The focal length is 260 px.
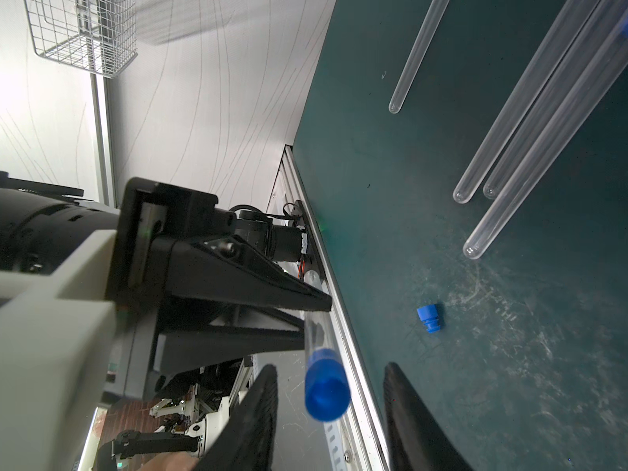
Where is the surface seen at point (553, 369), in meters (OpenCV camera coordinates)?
(0.141, 0.073, 0.151)

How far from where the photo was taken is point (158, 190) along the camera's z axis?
0.416 feet

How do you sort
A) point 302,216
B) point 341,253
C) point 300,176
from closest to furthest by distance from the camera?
point 341,253 → point 302,216 → point 300,176

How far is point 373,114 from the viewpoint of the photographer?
34.7cm

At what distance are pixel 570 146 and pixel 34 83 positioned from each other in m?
0.787

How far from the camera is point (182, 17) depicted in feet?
1.596

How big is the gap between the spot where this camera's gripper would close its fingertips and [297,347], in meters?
0.042

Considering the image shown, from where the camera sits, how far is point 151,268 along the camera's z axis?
0.121 meters

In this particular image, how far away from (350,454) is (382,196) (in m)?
0.283

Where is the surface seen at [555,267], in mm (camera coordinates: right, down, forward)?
(146, 18, 154)

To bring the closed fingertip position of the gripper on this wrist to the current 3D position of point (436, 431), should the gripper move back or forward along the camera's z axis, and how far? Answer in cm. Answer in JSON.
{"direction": "back", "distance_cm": 3.7}

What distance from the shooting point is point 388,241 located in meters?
0.293

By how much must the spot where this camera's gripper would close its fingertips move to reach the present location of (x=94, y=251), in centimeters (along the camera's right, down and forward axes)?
(-8.6, -4.3, 0.5)

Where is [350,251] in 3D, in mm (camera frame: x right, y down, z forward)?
(52, 20, 362)

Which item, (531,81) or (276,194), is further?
(276,194)

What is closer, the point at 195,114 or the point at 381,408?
the point at 381,408

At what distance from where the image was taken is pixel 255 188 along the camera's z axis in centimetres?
73.3

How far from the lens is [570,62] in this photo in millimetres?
156

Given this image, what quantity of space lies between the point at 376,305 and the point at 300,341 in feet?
0.604

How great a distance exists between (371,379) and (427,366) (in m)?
0.087

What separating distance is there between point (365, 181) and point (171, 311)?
0.276m

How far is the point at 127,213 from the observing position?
121 millimetres

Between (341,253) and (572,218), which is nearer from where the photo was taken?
(572,218)

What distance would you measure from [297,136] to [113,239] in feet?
1.802

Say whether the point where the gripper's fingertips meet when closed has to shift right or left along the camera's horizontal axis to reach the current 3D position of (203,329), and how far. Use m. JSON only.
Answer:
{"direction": "left", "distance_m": 0.056}

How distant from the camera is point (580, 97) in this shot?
0.149 metres

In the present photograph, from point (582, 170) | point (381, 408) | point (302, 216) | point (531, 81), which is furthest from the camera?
point (302, 216)
